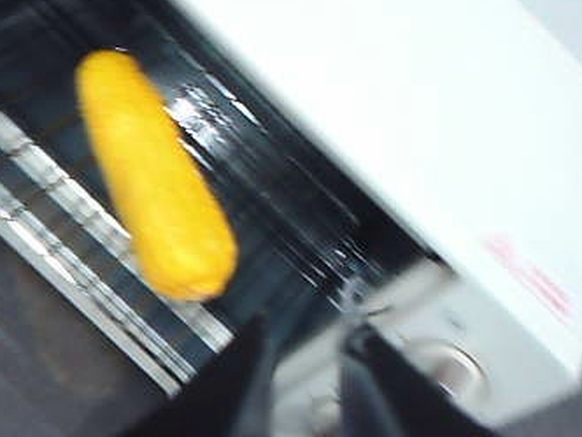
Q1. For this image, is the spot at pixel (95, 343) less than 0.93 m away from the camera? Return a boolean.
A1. true

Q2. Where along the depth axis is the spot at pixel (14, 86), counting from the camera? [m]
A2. 0.436

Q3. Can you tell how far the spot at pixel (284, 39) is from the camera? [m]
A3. 0.314

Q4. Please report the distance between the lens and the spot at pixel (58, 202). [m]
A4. 0.402

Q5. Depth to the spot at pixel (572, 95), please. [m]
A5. 0.419

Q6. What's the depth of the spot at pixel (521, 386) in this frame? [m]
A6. 0.322

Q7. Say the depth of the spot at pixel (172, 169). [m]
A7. 0.357

